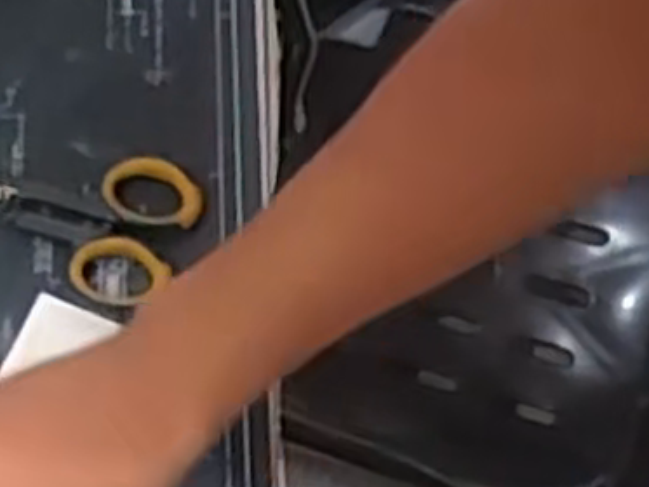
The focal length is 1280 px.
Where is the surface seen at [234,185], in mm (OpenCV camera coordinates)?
(-41, -26, 579)

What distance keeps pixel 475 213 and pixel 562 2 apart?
0.256 ft

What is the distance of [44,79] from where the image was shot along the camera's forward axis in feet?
1.941

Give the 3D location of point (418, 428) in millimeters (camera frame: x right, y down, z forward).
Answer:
(68, 134, 925)

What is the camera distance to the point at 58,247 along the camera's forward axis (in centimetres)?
55.3

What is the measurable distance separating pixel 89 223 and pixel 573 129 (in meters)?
0.238

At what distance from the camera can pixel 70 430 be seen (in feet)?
1.416

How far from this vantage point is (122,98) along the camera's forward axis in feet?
1.941

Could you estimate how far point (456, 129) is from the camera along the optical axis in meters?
0.403

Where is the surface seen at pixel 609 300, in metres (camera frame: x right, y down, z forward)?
(0.210, 0.042, 0.952)

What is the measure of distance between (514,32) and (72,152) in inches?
10.41

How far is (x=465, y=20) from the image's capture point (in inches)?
15.28

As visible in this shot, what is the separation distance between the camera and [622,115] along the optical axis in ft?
1.295

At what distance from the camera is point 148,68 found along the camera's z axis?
23.51 inches

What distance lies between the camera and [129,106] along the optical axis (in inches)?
23.19

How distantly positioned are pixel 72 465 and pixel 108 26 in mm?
249

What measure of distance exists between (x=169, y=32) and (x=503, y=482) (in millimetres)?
450
